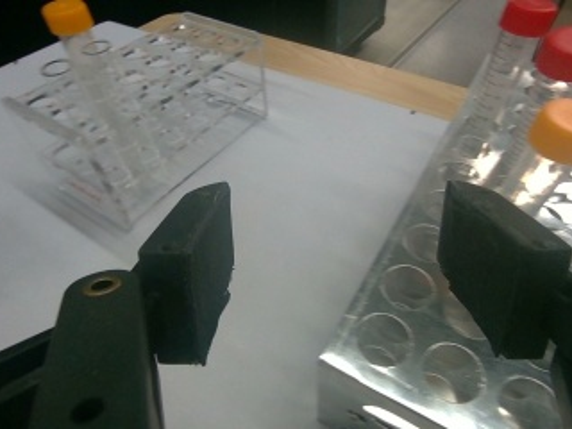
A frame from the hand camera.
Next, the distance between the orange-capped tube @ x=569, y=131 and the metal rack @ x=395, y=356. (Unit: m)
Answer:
The distance of the orange-capped tube @ x=569, y=131 from the metal rack @ x=395, y=356 is about 0.088m.
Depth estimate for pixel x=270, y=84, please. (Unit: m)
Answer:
Relative to the camera, pixel x=270, y=84 sits at a depth of 0.381m.
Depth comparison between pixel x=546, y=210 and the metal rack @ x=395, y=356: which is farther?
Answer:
Of the two, pixel x=546, y=210 and the metal rack @ x=395, y=356, the farther is pixel x=546, y=210.
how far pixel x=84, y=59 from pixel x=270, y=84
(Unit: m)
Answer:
The vector from pixel x=84, y=59 to pixel x=270, y=84 has a length of 0.191m.
